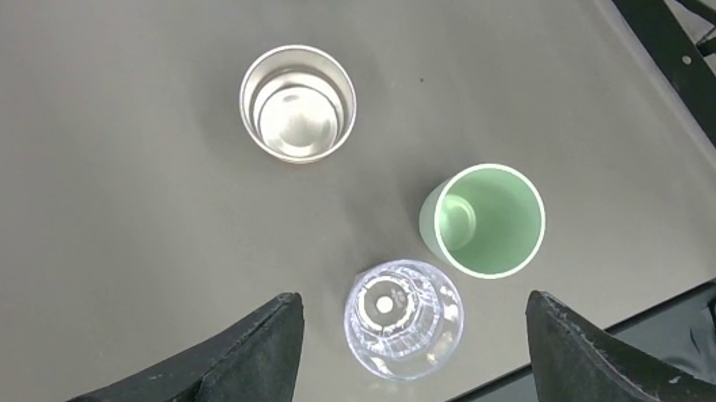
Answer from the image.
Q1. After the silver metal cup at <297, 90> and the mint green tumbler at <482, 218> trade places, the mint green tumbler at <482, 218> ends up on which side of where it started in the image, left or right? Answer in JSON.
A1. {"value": "left"}

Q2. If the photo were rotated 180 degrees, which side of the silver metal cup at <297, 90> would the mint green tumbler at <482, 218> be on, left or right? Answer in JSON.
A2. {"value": "left"}

